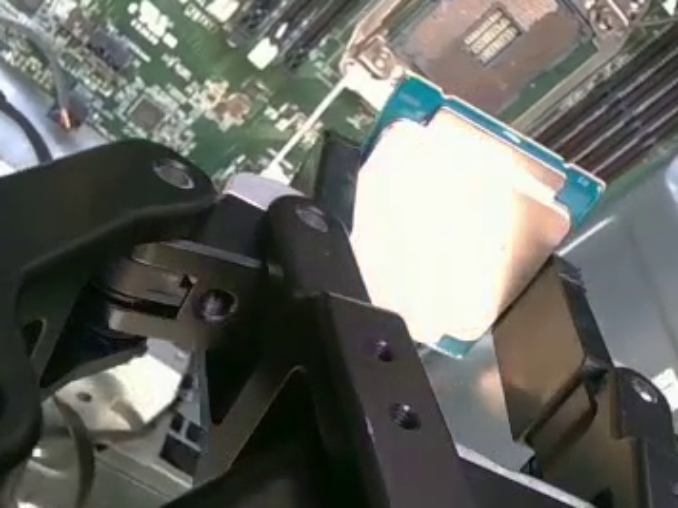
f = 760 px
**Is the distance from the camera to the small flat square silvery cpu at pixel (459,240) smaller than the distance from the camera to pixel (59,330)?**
Nope.

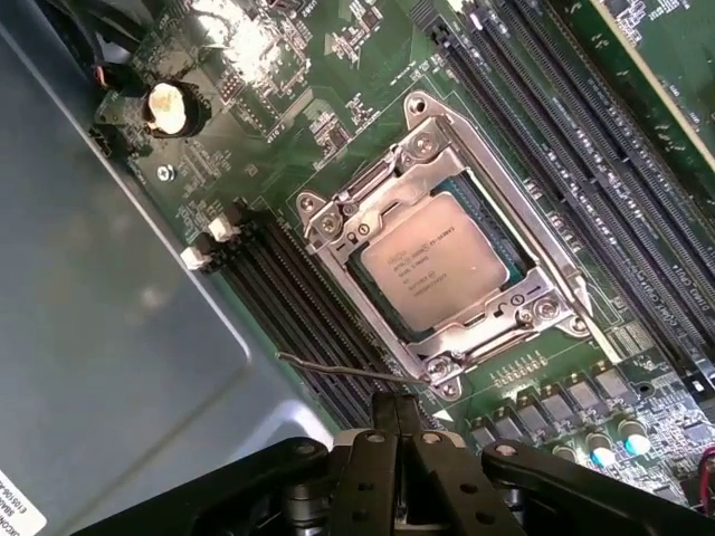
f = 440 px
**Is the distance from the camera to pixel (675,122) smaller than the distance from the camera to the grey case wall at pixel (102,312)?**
Yep.

